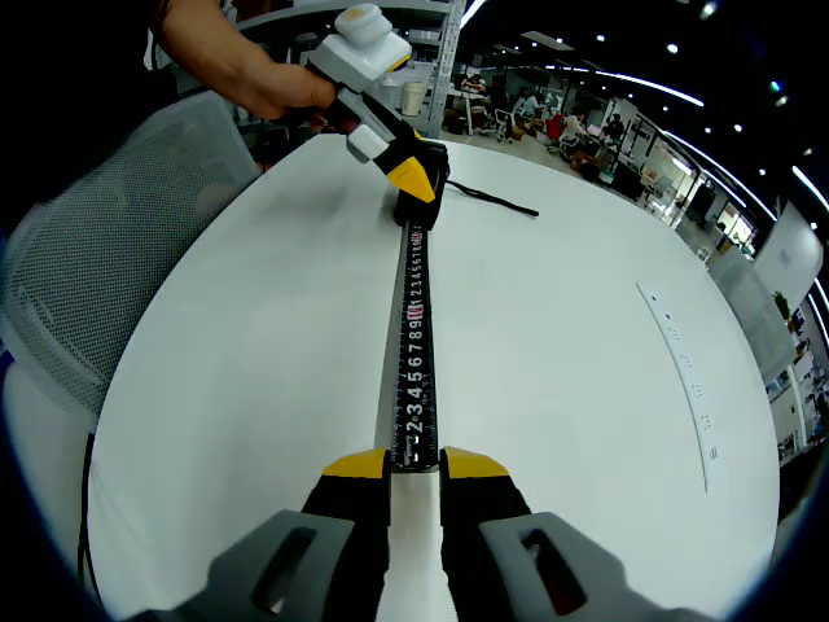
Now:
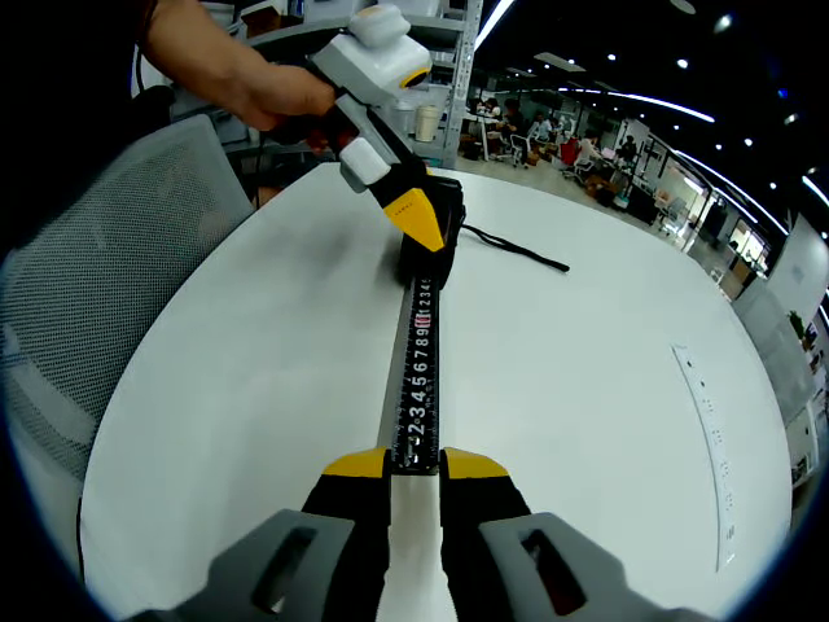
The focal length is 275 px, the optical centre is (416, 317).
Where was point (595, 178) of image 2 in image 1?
[580, 153]
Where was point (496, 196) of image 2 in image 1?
[481, 160]
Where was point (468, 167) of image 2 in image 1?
[452, 139]
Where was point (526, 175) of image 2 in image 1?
[511, 148]
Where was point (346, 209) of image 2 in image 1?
[342, 169]
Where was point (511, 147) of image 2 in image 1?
[495, 121]
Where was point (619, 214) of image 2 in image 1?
[604, 188]
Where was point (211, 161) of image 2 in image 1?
[220, 132]
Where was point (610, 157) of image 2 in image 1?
[596, 134]
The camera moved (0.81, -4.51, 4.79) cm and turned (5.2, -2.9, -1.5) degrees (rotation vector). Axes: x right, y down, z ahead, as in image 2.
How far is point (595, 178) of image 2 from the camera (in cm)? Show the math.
Match in image 1: (580, 153)
Lens distortion: too large to triangulate
Estimated depth ~ 356.7 cm
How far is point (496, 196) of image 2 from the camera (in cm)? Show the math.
Match in image 1: (481, 160)
Lens distortion: too large to triangulate
Estimated depth ~ 45.2 cm
